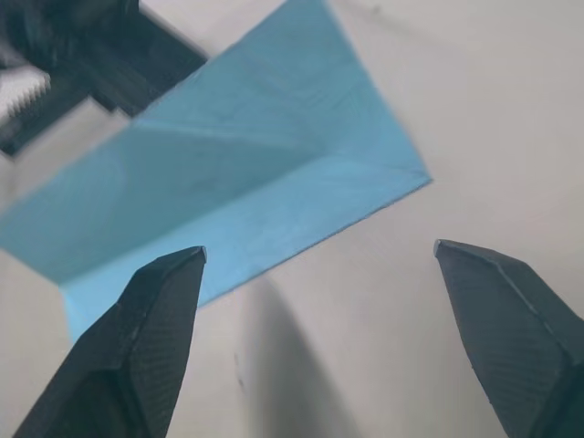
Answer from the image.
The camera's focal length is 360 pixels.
is the spot at (140, 314) nearer to camera compared to the spot at (250, 297)
Answer: yep
How much is the distance from the spot at (295, 217) to the spot at (318, 235)?
Answer: About 0.4 inches, straight-line.
Can you estimate how far the spot at (140, 314) is from the spot at (469, 288)?
Answer: 2.8 inches or so.
What is the distance between the camera and the spot at (243, 244)?
Answer: Roughly 5.1 inches from the viewpoint.
